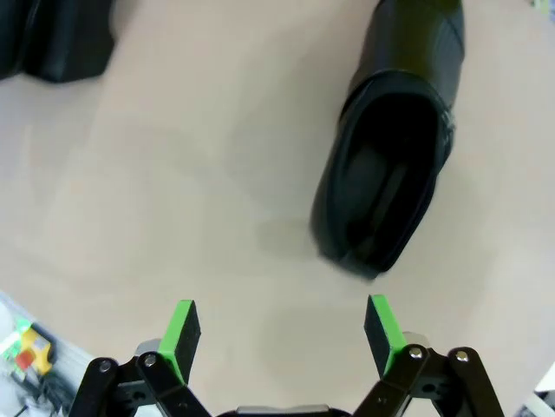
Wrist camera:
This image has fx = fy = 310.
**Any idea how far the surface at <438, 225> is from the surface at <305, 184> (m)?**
~0.129 meters

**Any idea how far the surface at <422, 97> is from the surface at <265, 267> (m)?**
~0.200 meters

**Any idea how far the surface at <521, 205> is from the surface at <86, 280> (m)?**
~0.487 meters

